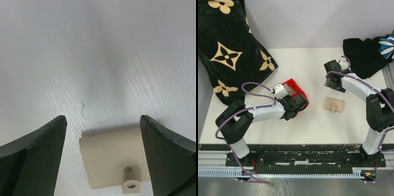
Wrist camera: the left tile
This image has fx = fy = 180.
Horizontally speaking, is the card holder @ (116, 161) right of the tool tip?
yes

